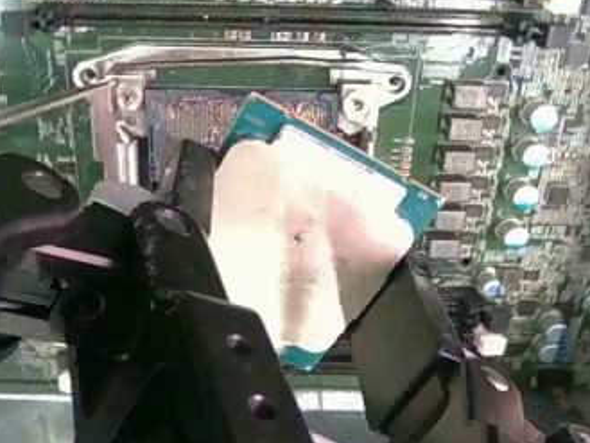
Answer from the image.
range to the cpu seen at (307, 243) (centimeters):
14.3
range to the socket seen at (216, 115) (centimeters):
22.3
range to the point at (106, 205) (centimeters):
11.9
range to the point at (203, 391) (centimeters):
7.6
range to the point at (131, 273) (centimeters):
10.5
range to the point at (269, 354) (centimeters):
8.8
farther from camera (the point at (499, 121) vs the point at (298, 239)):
point at (499, 121)
